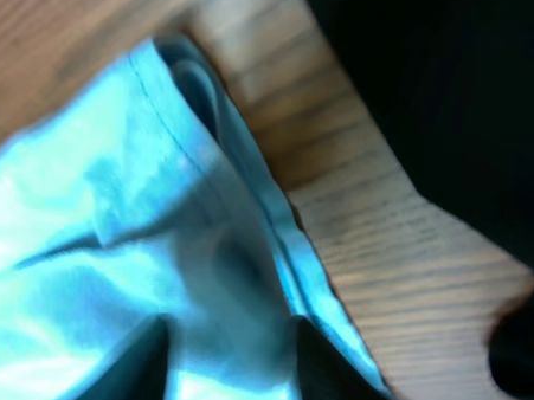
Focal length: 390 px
Would the gripper have to move left or right to meet the blue cloth @ (33, 255)?
[A] left
[B] right
=> A
How deep is the blue cloth @ (33, 255) relative to the fingertips, in the gripper's pointing direction?
[A] 18cm
[B] 7cm
[C] 11cm
=> B
